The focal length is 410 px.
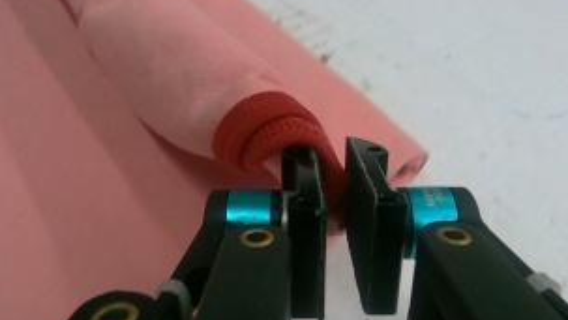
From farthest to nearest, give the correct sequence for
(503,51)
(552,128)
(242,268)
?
(503,51) > (552,128) > (242,268)

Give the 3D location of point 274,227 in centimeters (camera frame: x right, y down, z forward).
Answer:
(-0.2, 1.2, 7.5)

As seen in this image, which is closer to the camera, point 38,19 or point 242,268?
point 242,268

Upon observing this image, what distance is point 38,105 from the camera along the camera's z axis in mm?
194

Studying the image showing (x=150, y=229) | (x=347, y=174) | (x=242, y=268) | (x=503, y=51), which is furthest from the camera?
(x=503, y=51)

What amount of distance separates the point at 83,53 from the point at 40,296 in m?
0.135

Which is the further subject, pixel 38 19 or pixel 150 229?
pixel 38 19

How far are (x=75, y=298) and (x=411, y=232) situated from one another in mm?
114

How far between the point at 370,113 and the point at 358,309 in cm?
10.3

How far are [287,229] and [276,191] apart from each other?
0.011 metres

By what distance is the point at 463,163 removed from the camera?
0.202 meters

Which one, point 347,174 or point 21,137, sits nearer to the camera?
point 347,174

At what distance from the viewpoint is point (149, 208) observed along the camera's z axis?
0.533ft

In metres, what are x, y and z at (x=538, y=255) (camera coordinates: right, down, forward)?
(0.110, 0.041, 0.172)

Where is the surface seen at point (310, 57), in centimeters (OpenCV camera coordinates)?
(1.5, -6.0, 23.9)

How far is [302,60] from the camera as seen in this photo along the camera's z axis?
0.235 metres

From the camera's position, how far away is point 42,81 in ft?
0.674

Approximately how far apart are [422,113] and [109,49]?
6.25 inches

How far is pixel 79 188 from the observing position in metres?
0.166

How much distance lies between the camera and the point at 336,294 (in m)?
0.152

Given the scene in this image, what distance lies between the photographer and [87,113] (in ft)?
0.634

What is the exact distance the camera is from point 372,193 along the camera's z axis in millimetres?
86

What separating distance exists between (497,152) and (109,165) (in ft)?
0.619
